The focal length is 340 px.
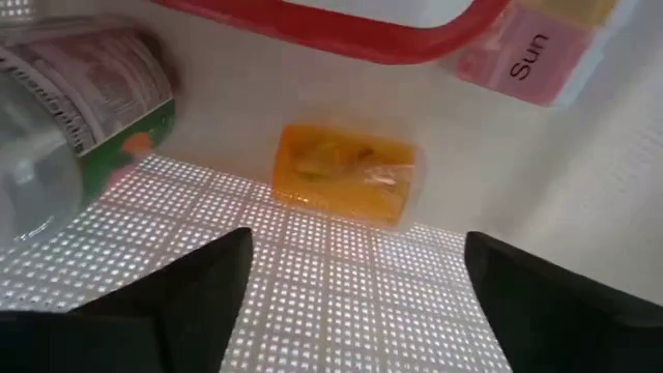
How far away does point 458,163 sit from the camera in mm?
181

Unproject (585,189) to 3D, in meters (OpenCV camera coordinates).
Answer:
(0.147, 0.000, 0.193)

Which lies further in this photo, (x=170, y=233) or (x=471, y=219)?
(x=471, y=219)

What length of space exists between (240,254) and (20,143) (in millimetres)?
75

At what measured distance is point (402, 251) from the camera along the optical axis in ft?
0.611

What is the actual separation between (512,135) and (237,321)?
0.516 feet

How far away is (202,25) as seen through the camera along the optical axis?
5.90 inches

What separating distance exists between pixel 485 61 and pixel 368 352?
126mm

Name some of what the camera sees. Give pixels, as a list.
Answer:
- clear labelled bottle [71, 93]

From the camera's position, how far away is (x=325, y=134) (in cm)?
17.3

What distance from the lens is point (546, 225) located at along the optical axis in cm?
20.7

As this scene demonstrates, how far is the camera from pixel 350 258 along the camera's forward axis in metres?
0.171

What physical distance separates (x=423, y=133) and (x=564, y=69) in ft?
0.212

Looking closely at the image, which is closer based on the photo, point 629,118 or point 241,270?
point 241,270

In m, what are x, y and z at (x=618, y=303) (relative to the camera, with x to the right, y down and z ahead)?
(0.054, 0.022, 0.063)

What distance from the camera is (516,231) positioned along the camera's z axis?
0.211 meters

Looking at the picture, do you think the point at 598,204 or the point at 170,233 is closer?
the point at 170,233

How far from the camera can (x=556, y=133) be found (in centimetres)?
17.5
